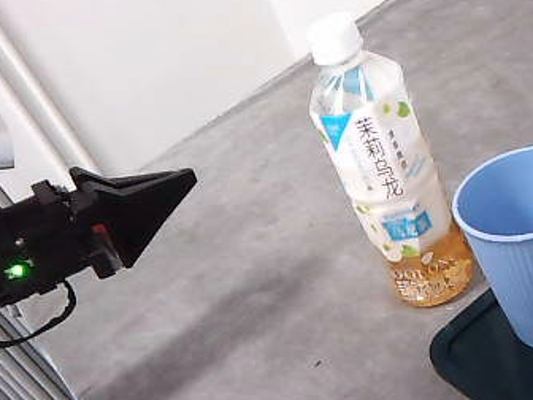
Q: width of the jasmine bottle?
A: 5.7 centimeters
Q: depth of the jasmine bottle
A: 43.4 centimeters
